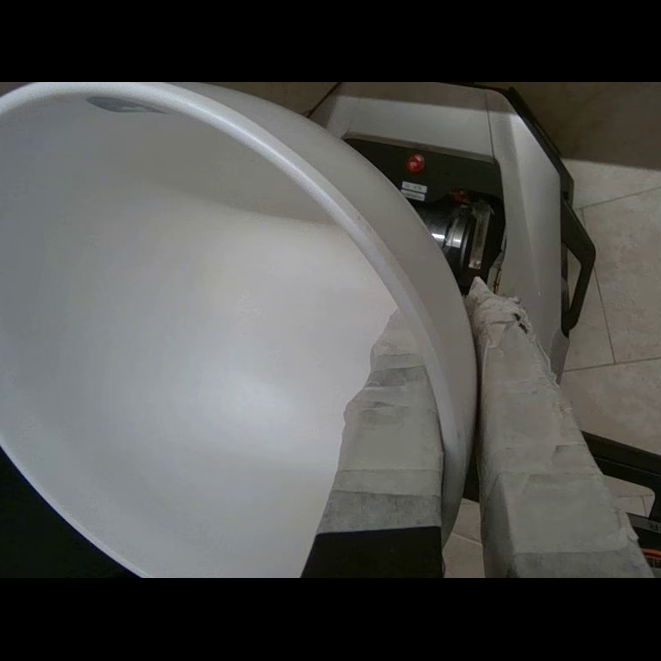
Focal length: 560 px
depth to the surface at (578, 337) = 107.5 cm
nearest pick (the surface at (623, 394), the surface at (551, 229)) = the surface at (551, 229)
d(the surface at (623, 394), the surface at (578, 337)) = 15.3 cm
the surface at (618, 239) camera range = 97.1 cm
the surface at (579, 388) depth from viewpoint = 111.4 cm
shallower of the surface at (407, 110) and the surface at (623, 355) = the surface at (407, 110)
